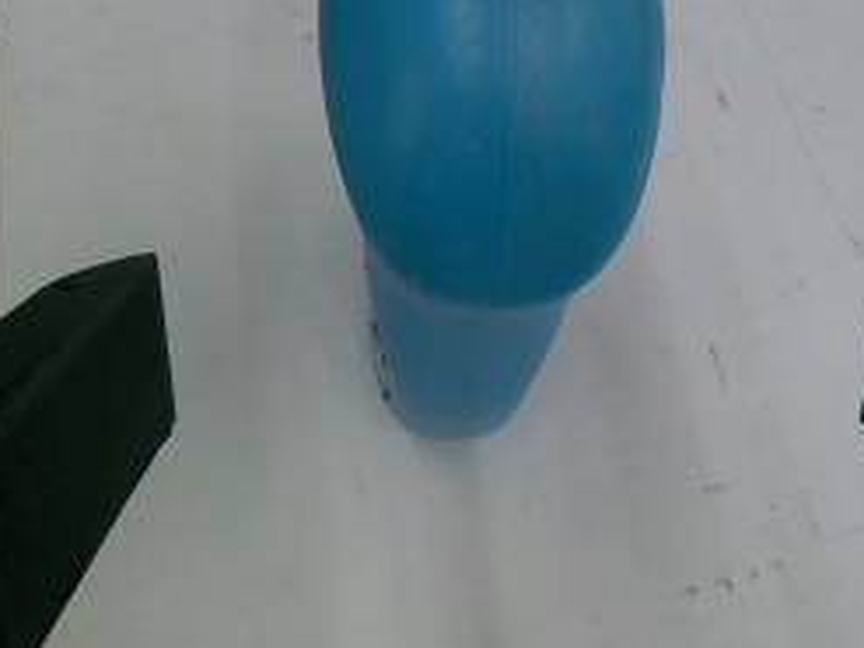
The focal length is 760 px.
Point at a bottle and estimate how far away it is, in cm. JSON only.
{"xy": [491, 1], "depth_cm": 9.7}
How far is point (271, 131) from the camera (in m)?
0.285
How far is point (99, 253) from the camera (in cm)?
26.4
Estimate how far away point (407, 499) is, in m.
0.235
